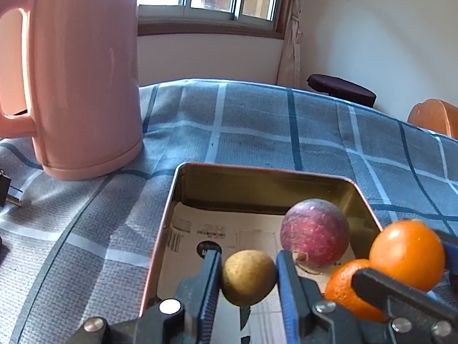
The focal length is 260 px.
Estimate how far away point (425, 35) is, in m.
1.56
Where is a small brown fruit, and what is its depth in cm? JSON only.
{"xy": [248, 277], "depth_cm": 10.2}
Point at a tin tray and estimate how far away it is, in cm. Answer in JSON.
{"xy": [268, 175], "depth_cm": 20.6}
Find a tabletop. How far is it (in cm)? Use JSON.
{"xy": [256, 125], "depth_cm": 33.2}
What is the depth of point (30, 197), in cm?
18.8
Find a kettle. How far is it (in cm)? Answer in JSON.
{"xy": [85, 67], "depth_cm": 18.3}
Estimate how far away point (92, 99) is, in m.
0.20
